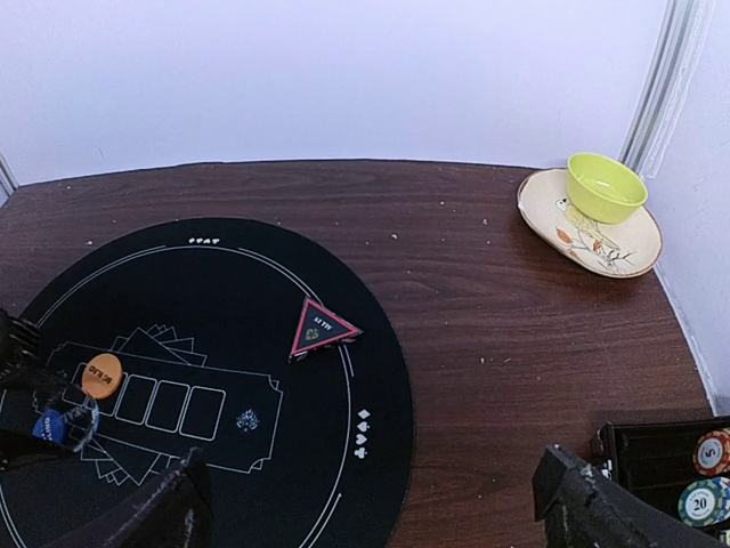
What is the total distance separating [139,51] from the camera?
41.9 cm

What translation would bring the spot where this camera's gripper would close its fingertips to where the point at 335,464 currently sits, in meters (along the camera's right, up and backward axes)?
(-0.028, -0.090, -0.173)

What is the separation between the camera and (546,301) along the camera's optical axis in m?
0.365

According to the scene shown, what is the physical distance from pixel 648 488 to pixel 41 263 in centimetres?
73.1

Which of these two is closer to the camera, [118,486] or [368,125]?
[118,486]

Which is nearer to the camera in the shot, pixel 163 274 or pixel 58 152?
pixel 163 274

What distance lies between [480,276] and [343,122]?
0.285m

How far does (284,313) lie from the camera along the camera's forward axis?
35.9cm

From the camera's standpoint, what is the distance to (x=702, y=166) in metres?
0.358

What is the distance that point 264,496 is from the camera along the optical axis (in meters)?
0.246

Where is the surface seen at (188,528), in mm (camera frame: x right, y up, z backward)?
(-47, -66, -77)

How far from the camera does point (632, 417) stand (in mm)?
276

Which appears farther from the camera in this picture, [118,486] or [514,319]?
[514,319]

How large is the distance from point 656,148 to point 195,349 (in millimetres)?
651

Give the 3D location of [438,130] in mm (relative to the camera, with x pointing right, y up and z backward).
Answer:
(94, 196, -511)

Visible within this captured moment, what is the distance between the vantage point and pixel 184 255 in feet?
1.351

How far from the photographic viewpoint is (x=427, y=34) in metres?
0.413

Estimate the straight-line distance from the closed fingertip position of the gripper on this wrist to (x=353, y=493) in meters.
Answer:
0.191

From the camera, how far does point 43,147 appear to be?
1.703 ft

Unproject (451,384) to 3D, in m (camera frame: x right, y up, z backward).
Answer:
(0.067, -0.094, -0.311)

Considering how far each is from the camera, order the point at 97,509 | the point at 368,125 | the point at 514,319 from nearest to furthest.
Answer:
the point at 97,509, the point at 514,319, the point at 368,125

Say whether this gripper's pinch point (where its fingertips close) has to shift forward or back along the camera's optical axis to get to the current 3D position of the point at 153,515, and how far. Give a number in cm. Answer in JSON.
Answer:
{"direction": "back", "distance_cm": 3.0}

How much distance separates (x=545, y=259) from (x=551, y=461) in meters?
0.357

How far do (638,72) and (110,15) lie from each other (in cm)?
74.5

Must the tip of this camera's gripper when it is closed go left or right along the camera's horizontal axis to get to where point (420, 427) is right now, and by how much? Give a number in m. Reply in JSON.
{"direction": "right", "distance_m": 0.037}

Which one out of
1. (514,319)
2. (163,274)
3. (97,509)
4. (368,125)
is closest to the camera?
(97,509)

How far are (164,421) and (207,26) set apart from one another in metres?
0.464
